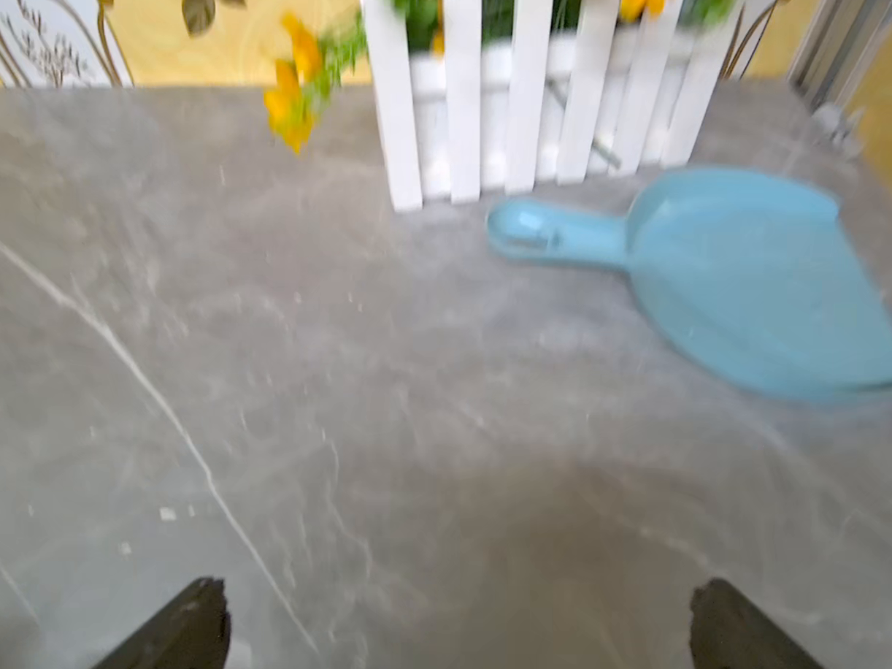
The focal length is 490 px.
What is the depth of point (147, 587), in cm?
18.4
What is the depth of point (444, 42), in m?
0.24
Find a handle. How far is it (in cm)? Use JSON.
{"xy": [536, 231], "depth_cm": 25.3}
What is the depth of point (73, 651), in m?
0.17
